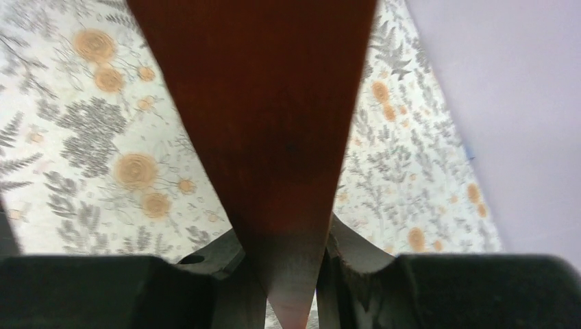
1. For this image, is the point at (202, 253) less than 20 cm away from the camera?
yes
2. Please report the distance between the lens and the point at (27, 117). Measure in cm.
28.2 cm.
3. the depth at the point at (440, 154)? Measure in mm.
I'd estimate 576 mm.
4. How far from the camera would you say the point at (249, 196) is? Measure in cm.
It's 6.2 cm away.
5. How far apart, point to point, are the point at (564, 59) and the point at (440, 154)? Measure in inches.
About 9.0 in.
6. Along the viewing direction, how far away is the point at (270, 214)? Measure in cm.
Estimated at 6.6 cm.
